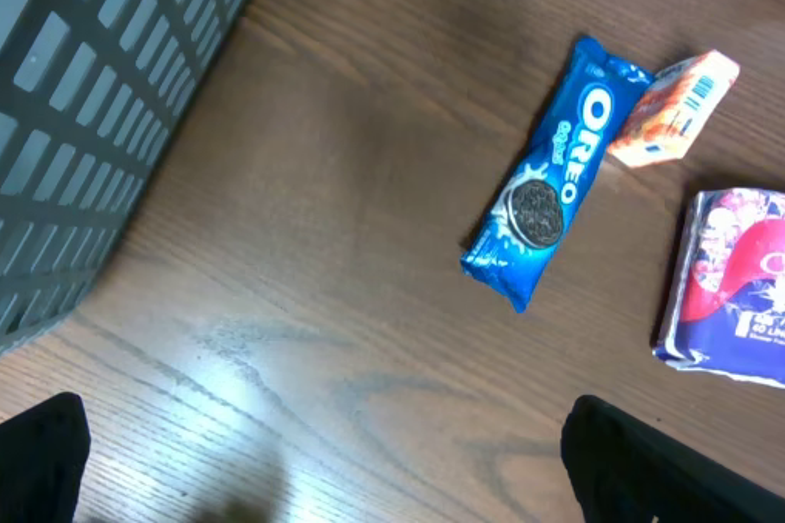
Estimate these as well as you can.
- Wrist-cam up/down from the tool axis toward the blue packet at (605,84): up
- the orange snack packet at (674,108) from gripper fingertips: 34.5 centimetres
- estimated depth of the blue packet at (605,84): 35.4 centimetres
